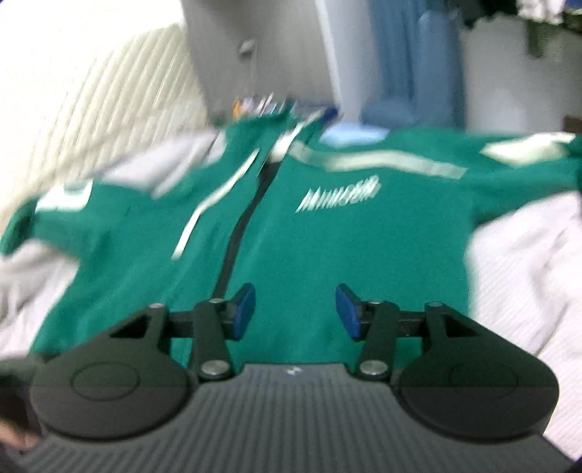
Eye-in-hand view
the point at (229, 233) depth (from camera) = 36.0 cm
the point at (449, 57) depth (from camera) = 100.4 cm
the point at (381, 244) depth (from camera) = 26.9 cm
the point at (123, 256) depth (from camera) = 35.4 cm
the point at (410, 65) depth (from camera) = 155.2 cm
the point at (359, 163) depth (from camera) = 40.0 cm
